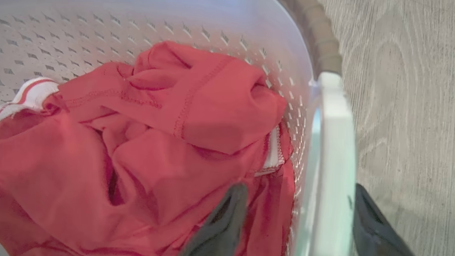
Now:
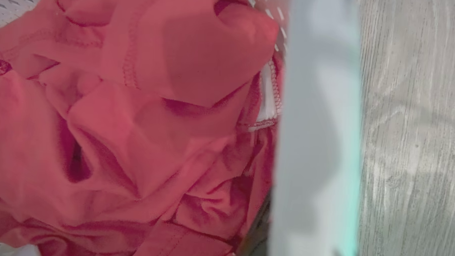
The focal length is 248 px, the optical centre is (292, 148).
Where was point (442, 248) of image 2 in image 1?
out of view
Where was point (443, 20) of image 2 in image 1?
[412, 76]
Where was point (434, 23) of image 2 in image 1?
[406, 78]
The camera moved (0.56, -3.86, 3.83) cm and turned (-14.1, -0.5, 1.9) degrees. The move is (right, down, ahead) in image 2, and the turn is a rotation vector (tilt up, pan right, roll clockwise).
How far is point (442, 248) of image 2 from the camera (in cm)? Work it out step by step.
Match in image 1: out of view, so can't triangulate
Depth by eye ≈ 20.1 cm
